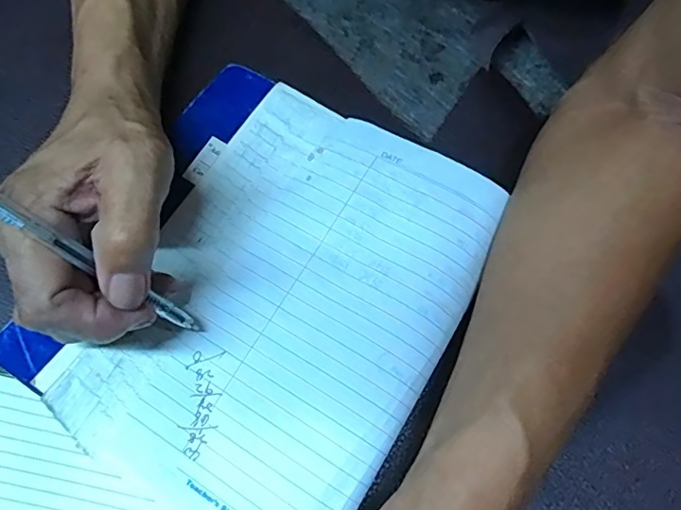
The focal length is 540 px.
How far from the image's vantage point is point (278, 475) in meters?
0.229

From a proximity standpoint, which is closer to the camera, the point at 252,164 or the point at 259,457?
the point at 259,457

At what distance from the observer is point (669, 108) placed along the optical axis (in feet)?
0.810

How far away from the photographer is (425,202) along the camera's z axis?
27.4 centimetres

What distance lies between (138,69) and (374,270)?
0.491 feet

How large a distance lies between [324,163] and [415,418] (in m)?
0.136

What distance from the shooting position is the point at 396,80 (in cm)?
33.8

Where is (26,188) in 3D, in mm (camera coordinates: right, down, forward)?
(-121, -26, 196)

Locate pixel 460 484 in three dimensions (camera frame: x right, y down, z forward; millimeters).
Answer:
(44, 86, 202)

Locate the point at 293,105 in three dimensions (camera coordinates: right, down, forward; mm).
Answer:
(-27, -85, 305)

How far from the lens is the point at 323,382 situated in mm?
243

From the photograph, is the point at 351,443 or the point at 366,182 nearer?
the point at 351,443

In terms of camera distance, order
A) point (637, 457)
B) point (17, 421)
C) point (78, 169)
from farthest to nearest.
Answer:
point (637, 457)
point (17, 421)
point (78, 169)

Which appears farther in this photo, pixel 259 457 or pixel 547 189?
pixel 547 189

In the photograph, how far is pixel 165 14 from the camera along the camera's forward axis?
29.2 cm

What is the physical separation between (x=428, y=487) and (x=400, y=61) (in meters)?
0.251

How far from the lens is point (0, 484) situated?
0.726 ft

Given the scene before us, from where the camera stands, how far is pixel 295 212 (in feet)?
0.910

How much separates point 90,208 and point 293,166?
11.3 cm

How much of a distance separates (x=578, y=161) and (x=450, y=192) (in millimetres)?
58

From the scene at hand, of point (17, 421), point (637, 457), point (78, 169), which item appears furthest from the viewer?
point (637, 457)

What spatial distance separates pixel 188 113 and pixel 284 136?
0.057 metres

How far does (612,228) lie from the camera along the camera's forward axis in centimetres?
23.9
